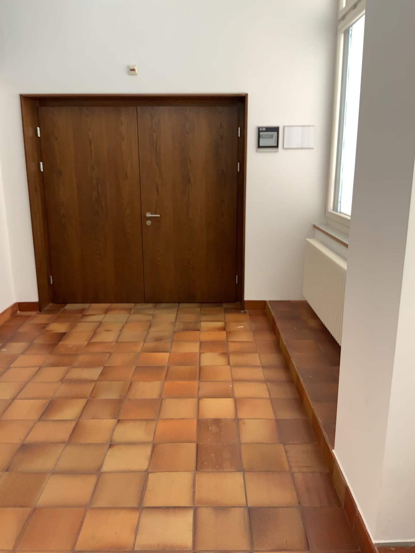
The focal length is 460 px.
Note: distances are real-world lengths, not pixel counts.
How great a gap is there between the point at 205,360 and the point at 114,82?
279 cm

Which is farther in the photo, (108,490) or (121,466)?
(121,466)

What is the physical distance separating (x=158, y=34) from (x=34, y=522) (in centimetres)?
409

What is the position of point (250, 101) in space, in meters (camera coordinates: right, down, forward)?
(0.43, -1.64, 4.51)

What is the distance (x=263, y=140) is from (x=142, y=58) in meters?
1.40

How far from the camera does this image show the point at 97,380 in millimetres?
3416

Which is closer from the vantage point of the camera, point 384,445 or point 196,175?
point 384,445

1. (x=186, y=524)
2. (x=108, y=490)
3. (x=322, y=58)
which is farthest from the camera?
(x=322, y=58)

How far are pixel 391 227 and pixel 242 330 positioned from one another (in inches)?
110

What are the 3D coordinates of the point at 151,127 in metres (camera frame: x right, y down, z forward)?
(-0.57, -1.49, 4.82)

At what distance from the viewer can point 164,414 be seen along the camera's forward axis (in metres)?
2.96

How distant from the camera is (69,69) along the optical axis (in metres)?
4.46

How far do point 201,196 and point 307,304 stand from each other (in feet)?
5.22

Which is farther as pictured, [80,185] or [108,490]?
[80,185]

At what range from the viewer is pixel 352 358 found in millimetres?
2043

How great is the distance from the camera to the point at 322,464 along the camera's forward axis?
247 cm

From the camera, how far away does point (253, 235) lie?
4.80m

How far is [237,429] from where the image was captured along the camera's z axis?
281cm

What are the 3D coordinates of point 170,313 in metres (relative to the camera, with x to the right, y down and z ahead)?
(-0.38, 0.45, 4.89)

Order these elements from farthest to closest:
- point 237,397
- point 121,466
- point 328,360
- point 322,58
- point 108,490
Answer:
point 322,58 > point 328,360 > point 237,397 > point 121,466 > point 108,490

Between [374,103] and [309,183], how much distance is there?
3008 mm

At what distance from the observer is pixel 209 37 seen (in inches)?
173

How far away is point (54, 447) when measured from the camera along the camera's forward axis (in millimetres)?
2621
